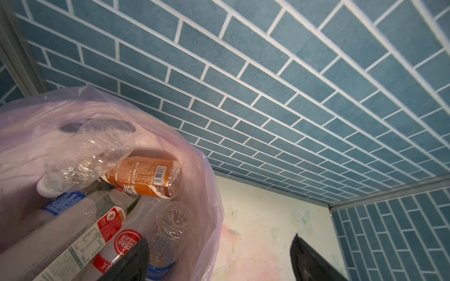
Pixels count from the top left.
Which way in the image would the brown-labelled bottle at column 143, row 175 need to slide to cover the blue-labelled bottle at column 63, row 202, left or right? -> left
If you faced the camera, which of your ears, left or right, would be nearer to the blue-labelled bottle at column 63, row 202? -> right
